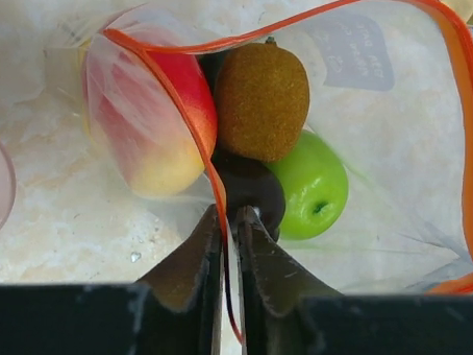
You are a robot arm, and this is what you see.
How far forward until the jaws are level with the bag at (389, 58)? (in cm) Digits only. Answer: 34.9
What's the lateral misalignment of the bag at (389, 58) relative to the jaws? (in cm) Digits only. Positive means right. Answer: +19.6
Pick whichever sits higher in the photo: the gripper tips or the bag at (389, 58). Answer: the bag at (389, 58)
